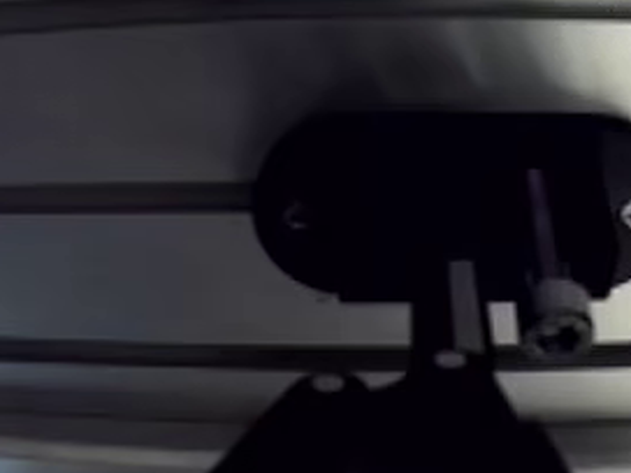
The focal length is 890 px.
Input: What's the camera depth reading for point column 202, row 446 in inches?
Output: 10.1 inches
Input: Need to know if point column 506, row 335 is further from the camera than point column 557, row 100. Return a boolean.
Output: true
Input: How far back from the lens is point column 254, row 114 in inches?
Output: 8.4 inches
Input: the depth at point column 321, row 84 in inches?
Output: 8.2 inches
Input: How much distance lies between point column 205, row 393 and point column 506, row 335, point to point in inches?
Output: 3.5 inches
